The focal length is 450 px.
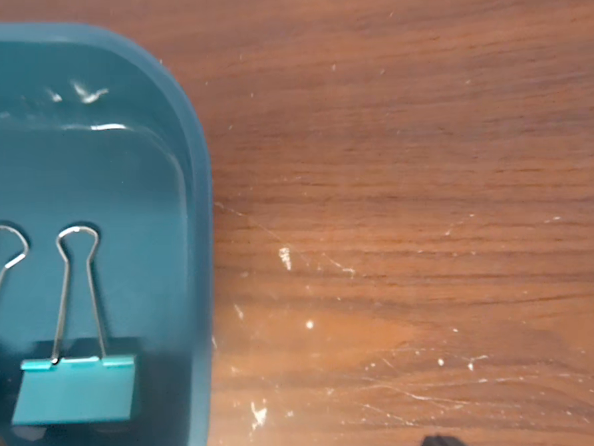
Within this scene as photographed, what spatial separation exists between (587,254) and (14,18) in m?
0.286

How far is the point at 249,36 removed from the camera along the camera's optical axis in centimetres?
21.4

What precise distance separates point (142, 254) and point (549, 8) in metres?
0.216

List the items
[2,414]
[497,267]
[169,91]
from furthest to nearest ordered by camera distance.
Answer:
[497,267] → [2,414] → [169,91]

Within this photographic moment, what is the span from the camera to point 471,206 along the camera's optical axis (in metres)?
0.229

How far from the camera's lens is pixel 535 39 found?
238 millimetres

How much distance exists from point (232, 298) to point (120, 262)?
0.177 ft

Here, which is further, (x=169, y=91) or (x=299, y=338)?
(x=299, y=338)

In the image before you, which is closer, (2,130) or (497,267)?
(2,130)

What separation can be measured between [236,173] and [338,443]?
0.121 m

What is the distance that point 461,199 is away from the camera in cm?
22.8

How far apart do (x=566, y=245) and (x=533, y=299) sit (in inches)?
1.07

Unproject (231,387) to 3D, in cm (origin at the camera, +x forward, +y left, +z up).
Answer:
(20.5, 3.1, -6.9)

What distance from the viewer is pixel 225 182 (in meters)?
0.208

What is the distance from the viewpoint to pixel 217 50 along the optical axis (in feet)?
0.693

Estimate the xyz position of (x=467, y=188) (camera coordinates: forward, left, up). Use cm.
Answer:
(22.9, -7.2, 1.5)

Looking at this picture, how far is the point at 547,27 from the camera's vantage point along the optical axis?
0.787 feet

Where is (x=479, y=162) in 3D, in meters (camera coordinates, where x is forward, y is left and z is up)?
(0.230, -0.078, 0.026)

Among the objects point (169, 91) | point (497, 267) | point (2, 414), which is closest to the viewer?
point (169, 91)

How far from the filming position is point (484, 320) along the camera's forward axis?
0.227 m

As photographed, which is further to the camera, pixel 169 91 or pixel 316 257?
pixel 316 257

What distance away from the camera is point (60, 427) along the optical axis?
0.187 metres
